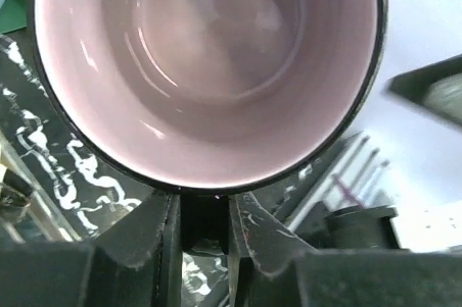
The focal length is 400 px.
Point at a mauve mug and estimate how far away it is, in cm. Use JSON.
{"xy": [206, 14], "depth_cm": 13.2}
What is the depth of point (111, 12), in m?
0.125
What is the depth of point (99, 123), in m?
0.110
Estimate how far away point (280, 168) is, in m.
0.105
